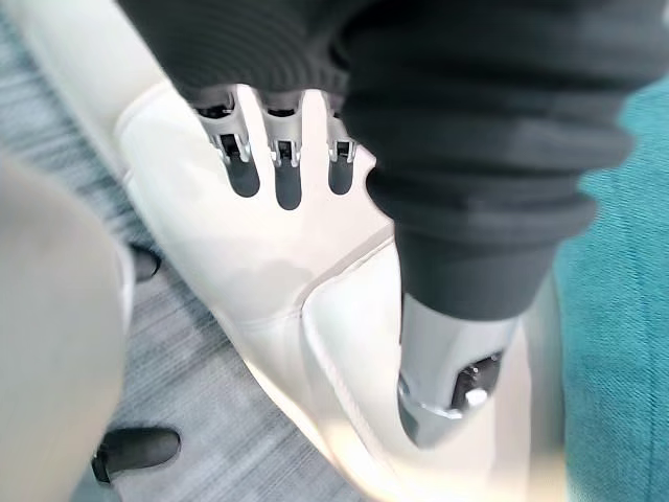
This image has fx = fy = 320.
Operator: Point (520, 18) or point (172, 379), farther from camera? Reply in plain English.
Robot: Probably point (172, 379).
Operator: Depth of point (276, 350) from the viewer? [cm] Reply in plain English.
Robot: The depth is 28 cm.
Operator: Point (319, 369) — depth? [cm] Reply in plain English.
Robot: Its depth is about 26 cm.
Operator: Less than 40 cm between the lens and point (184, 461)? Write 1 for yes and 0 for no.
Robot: 0
